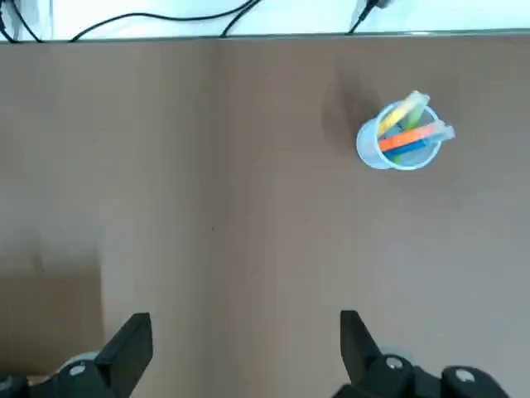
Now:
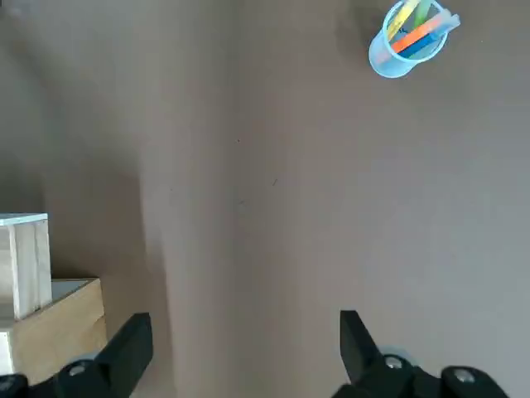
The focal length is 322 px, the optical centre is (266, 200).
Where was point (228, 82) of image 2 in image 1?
[204, 164]
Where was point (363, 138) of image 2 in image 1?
[348, 230]
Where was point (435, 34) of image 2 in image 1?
[427, 140]
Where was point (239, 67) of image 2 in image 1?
[216, 148]
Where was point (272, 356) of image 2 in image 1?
out of view
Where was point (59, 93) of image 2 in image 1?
[10, 164]
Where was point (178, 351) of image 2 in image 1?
out of view
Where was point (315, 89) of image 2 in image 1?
[298, 176]
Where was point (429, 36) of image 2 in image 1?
[421, 141]
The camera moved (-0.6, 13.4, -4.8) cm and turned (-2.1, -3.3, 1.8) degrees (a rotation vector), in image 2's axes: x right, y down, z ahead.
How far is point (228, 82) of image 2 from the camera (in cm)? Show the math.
Match in image 1: (204, 164)
Lens distortion: small
With the camera's turn undone = (204, 164) rotated by (2.1, 3.3, -1.8) degrees = (222, 154)
Disparity in y = 154 - 82 = 72 px
Pixels from centre = 154 - 200 = -46 px
Depth = (focal length · move down - pixels from centre · move ahead) / disparity = (322 · 13.4 - (-46) · (-4.8)) / 72 = (4314.8 - 220.8) / 72 = 4094 / 72 = 56.9 cm
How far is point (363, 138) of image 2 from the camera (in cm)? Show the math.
Match in image 1: (348, 230)
Lens distortion: small
With the camera's turn undone = (348, 230) rotated by (2.1, 3.3, -1.8) degrees = (369, 216)
Disparity in y = 216 - 138 = 78 px
Pixels from centre = 216 - 200 = 16 px
Depth = (focal length · move down - pixels from centre · move ahead) / disparity = (322 · 13.4 - 16 · (-4.8)) / 78 = (4314.8 - (-76.8)) / 78 = 4391.6 / 78 = 56.3 cm
